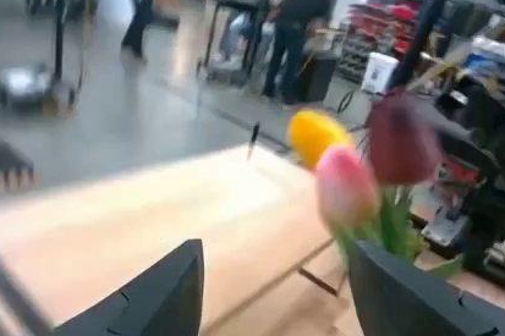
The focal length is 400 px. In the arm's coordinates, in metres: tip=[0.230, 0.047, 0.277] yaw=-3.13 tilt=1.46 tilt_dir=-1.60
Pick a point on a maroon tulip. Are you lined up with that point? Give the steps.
Maroon tulip: at (405, 154)
Going straight down, the gripper lands: below the image
Offset right in the image ≈ 0.064 m
Offset up in the image ≈ 0.084 m
Image right, in the arm's axes = (cos(yaw), sin(yaw)) = (cos(-3.13), sin(-3.13)) = (-1.000, -0.012)
Image up, in the arm's axes = (-sin(yaw), cos(yaw)) = (0.012, -1.000)
Move = offset right × image right + offset up × image up = 0.064 × (-1.000, -0.012) + 0.084 × (0.012, -1.000) = (-0.063, -0.085) m
Goal = tip + move = (0.230, 0.047) + (-0.063, -0.085) = (0.167, -0.038) m
Length of the move = √((-0.063)² + (-0.085)²) = 0.106 m
Lined up (within 0.02 m)? 0.106 ≥ 0.02, so no
